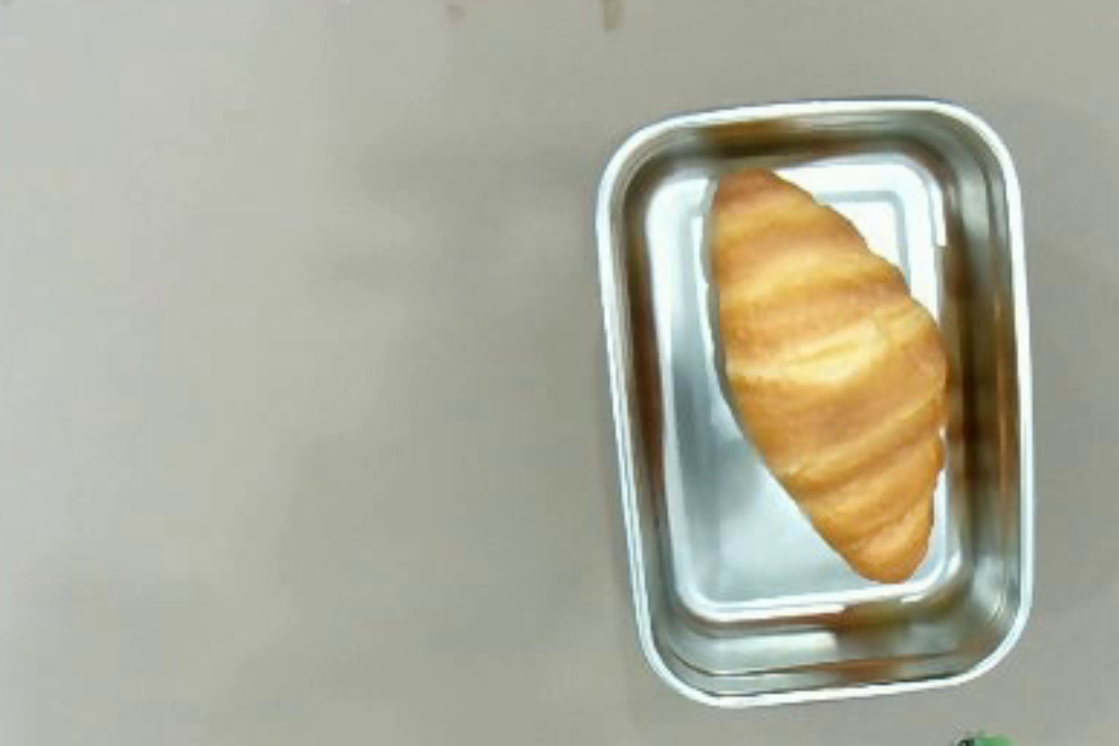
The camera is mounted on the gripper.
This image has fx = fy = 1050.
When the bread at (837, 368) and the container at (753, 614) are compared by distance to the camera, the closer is the bread.
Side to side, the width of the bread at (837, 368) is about 6.9cm.
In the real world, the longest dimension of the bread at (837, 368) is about 12.9cm.
